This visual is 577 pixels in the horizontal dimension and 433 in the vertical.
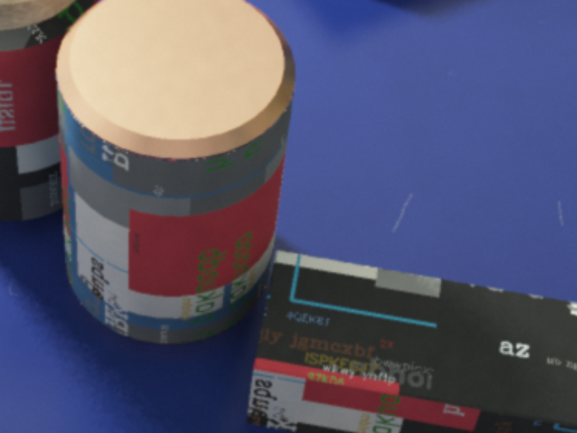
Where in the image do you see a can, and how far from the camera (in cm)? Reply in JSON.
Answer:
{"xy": [172, 158], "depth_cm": 42.8}

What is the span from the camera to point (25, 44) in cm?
46.3

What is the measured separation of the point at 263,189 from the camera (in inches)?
18.25

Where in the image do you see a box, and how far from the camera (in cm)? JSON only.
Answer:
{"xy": [545, 387], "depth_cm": 47.4}

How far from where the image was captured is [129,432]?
492mm

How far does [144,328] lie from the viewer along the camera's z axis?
0.50m

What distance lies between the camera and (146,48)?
448mm

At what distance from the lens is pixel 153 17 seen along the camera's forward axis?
45.7 centimetres
